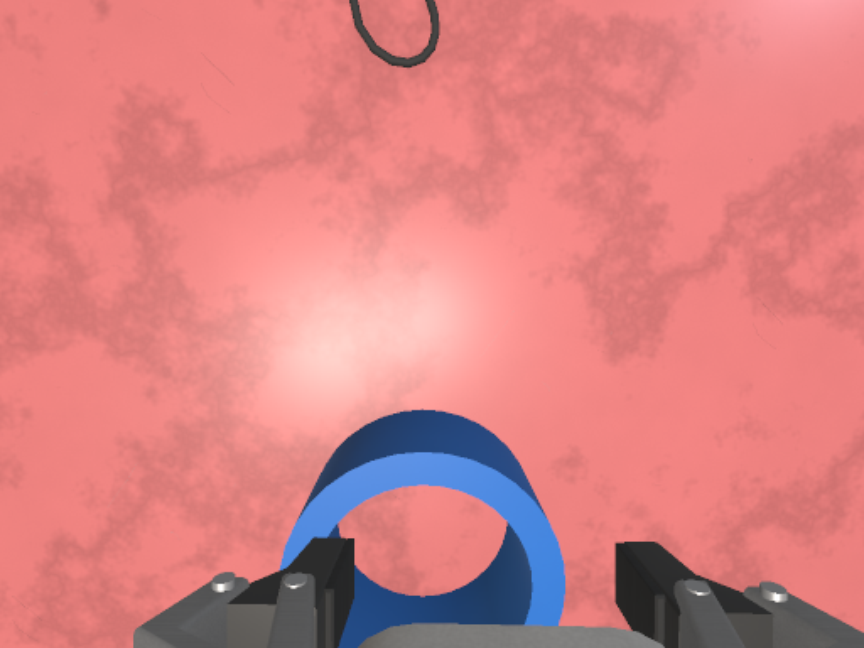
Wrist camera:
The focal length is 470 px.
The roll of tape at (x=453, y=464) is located 4.0 centimetres from the end effector's fingertips.
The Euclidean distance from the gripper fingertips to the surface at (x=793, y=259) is 18.5 centimetres.
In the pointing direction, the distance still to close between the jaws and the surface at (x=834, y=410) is 9.2 centimetres.
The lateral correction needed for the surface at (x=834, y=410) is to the right.
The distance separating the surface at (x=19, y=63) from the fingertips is 25.1 centimetres.
